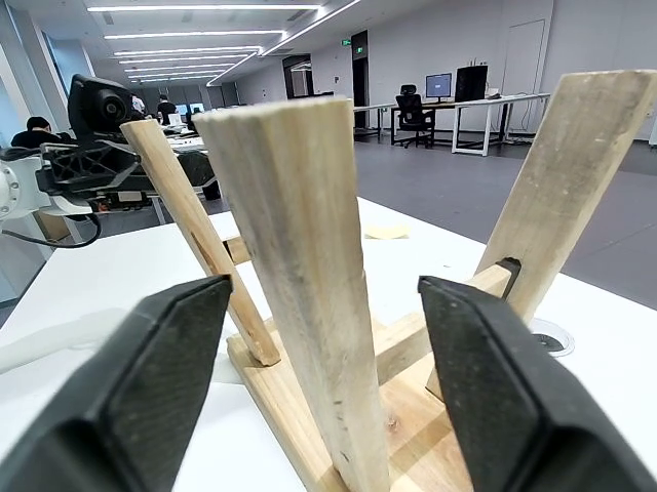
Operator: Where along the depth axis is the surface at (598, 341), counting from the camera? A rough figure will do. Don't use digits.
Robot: twenty-eight centimetres
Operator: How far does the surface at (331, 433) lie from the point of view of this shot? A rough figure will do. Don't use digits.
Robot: fourteen centimetres
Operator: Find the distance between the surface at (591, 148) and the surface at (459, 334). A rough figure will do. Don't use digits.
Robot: twelve centimetres
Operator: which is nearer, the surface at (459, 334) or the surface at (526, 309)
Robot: the surface at (459, 334)
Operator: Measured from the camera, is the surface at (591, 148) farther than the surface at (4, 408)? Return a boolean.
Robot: false
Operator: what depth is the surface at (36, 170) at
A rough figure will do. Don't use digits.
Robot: twenty-six centimetres
